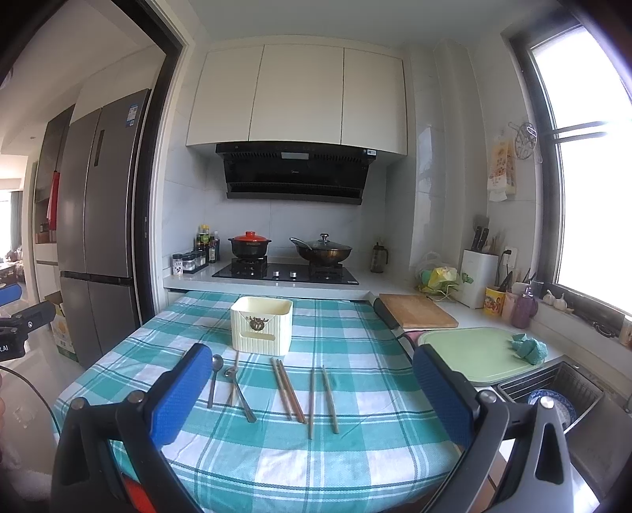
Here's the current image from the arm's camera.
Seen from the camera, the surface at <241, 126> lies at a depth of 43.9 inches.
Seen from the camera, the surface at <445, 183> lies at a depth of 43.4 inches.
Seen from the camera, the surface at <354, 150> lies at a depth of 46.2 inches.
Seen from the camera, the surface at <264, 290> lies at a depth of 43.4 inches.
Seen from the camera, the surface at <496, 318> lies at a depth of 30.4 inches.
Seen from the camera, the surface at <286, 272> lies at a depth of 53.8 inches.
